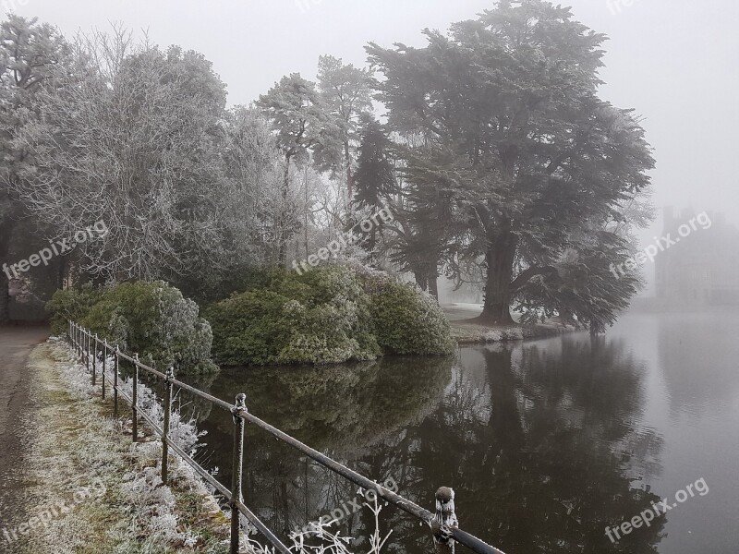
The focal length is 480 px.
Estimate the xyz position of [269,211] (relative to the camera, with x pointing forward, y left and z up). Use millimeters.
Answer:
(20312, 4274, 2777)

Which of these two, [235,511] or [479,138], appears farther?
[479,138]

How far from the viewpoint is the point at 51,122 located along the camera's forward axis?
69.2ft

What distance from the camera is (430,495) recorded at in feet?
17.4

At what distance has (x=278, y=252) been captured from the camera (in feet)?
68.2

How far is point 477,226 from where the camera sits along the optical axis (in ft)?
77.1

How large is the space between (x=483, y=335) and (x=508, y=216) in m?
6.37

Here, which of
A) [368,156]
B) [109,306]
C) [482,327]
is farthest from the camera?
[368,156]

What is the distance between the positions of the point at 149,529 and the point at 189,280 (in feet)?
49.4

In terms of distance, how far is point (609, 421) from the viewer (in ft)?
29.0

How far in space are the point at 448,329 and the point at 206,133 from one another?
13.0m

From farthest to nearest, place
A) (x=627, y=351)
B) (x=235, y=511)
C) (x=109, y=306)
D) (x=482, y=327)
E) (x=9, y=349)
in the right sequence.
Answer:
(x=482, y=327), (x=627, y=351), (x=9, y=349), (x=109, y=306), (x=235, y=511)

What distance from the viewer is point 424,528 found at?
4.79 m

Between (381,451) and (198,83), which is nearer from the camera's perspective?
(381,451)

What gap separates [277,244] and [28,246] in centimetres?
1488

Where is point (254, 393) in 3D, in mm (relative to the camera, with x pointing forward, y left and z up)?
(10609, 2561, -2603)

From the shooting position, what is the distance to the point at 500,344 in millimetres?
21484

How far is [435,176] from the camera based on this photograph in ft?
74.4

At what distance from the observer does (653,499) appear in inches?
219

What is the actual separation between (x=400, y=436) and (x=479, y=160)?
2099cm

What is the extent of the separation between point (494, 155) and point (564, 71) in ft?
16.9

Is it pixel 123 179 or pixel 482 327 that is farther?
pixel 482 327

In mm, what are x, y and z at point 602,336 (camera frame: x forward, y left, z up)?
(26984, -13213, -3375)
